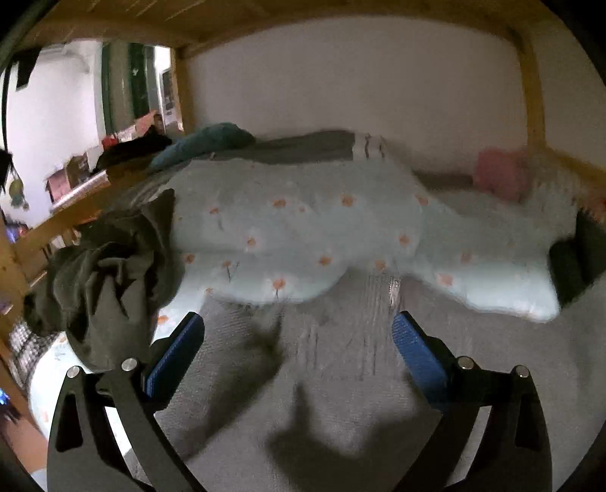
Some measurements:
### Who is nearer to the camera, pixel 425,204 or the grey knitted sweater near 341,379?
grey knitted sweater near 341,379

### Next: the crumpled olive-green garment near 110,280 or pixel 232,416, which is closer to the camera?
pixel 232,416

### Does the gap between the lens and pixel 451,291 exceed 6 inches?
Yes.

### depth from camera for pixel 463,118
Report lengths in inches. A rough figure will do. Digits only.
30

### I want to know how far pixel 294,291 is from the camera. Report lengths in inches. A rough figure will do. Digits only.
14

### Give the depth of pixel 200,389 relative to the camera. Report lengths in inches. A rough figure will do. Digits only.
7

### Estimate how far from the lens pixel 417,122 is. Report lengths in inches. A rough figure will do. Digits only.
34

